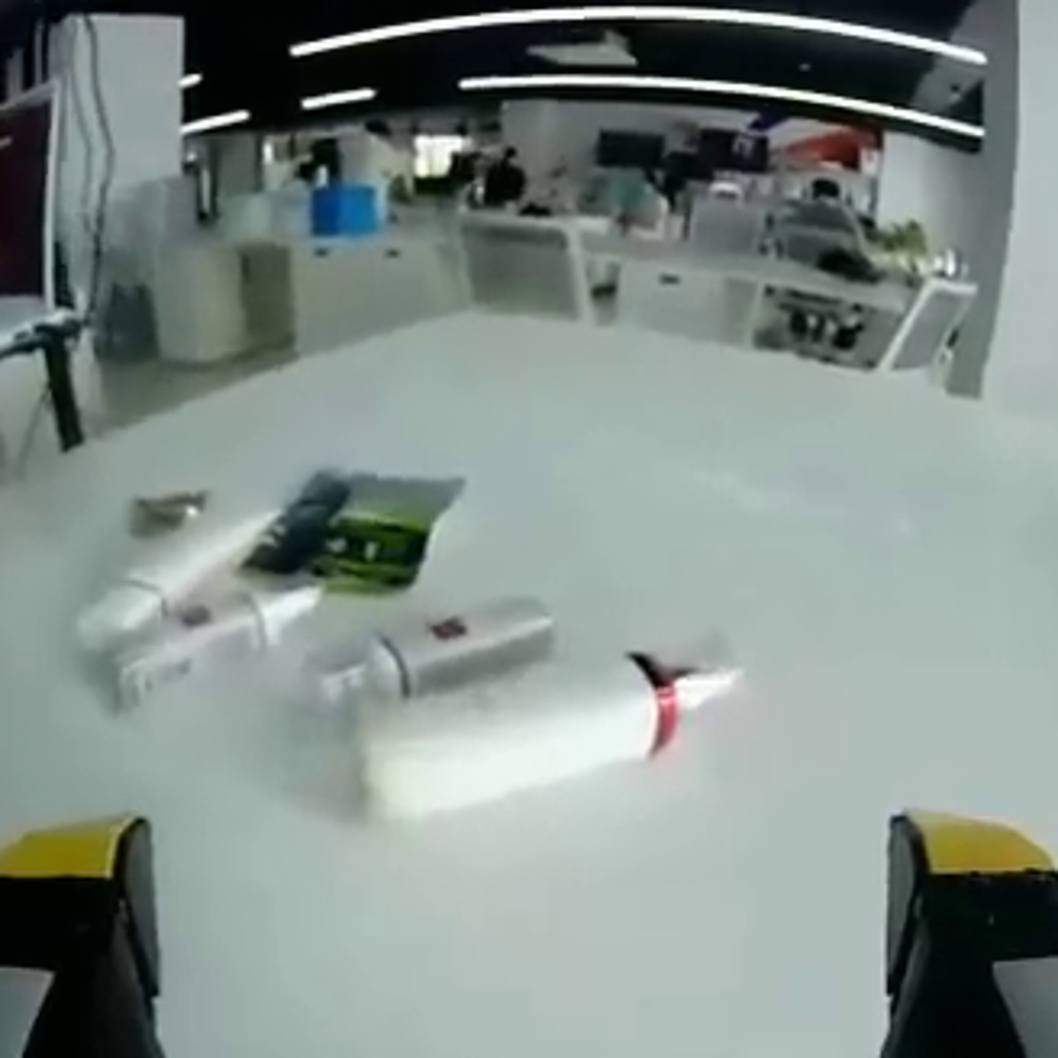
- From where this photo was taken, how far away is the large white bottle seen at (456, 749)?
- 244 mm
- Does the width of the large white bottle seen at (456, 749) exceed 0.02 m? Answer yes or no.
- Yes
